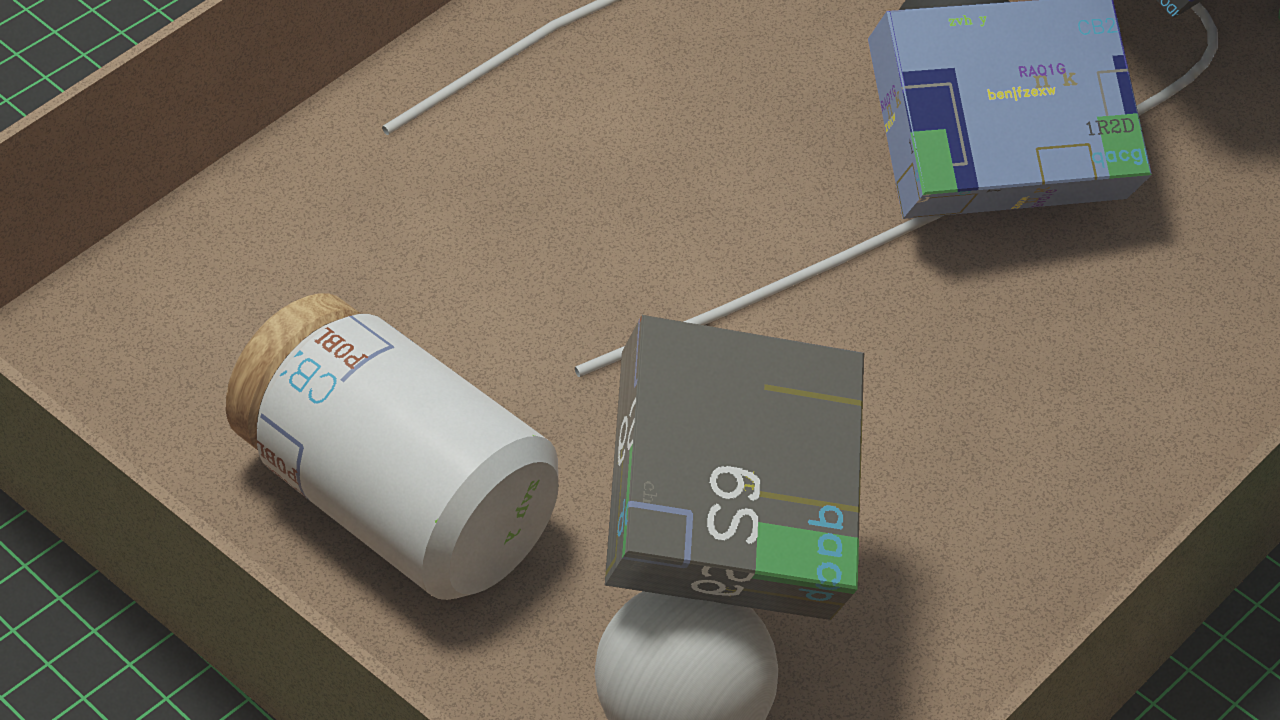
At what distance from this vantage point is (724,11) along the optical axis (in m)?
1.095

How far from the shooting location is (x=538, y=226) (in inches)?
39.96

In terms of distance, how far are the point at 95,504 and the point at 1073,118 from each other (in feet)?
1.223

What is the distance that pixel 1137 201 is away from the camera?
102.8cm

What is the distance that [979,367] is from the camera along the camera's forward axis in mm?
972

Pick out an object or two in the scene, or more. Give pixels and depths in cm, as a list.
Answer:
- ball (685, 661): 82.2 cm

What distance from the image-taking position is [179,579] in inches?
33.95

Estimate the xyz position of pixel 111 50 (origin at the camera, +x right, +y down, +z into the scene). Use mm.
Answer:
(-208, -122, 1080)

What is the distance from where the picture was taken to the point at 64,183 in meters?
0.975

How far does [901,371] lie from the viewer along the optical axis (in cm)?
97.0

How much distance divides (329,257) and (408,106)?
84 mm

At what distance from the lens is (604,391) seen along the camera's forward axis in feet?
3.157

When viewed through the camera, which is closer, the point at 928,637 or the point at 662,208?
the point at 928,637

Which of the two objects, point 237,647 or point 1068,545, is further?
point 1068,545

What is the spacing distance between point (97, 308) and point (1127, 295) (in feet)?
1.221

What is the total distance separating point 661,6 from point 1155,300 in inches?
9.37

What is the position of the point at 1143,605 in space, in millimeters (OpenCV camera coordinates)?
(154, 75, 836)

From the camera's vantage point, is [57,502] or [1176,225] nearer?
[57,502]
